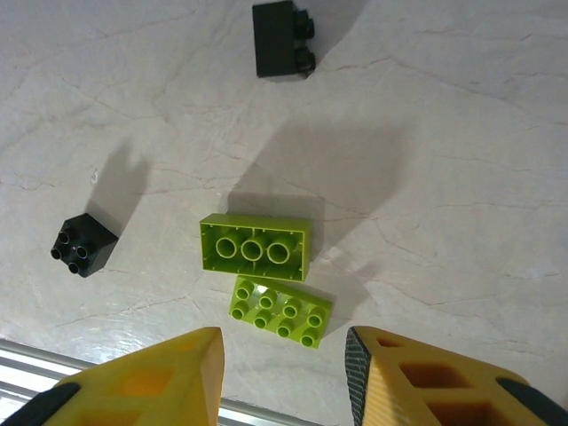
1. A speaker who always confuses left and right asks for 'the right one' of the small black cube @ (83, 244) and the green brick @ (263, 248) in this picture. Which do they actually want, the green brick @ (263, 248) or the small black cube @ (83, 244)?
the small black cube
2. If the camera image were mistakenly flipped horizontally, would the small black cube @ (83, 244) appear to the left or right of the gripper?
right
